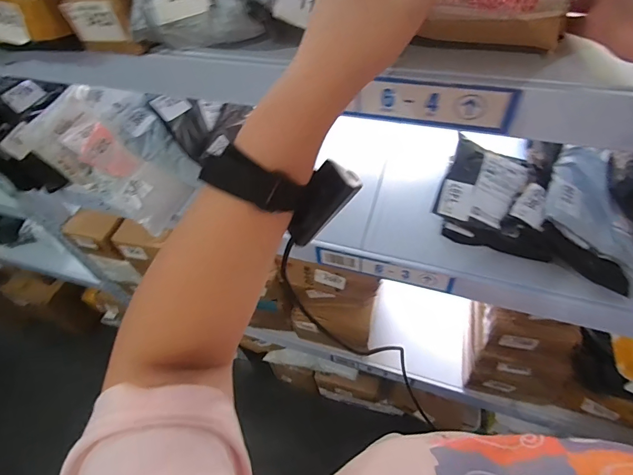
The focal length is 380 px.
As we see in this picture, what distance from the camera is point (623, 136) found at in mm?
302

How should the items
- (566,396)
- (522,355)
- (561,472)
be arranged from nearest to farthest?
(561,472), (522,355), (566,396)

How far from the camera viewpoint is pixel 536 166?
0.557 m

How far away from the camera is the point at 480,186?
55.4 cm

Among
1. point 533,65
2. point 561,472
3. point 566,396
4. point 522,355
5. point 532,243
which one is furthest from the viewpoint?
point 566,396

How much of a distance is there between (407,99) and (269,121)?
0.156m

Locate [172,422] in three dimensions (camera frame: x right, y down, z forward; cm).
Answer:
(-8.0, 10.1, 22.1)

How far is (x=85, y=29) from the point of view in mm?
374

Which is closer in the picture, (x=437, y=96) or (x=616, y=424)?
(x=437, y=96)

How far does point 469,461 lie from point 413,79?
11.56 inches

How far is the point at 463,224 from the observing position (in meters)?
0.542

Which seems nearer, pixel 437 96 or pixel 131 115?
pixel 437 96

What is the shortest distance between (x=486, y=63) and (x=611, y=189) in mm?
314

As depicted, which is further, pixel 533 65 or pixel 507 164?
pixel 507 164

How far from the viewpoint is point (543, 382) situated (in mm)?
794

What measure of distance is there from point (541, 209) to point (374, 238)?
8.98 inches

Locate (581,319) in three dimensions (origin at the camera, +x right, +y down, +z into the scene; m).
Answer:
(0.358, 0.107, 0.534)

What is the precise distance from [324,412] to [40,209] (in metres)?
1.372

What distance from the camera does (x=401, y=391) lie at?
1.304 meters

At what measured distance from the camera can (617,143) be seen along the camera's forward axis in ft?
1.013

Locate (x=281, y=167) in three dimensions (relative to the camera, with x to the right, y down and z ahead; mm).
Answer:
(-24, -49, 256)

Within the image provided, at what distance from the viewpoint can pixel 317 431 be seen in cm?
176.0

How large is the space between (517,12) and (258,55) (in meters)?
0.242
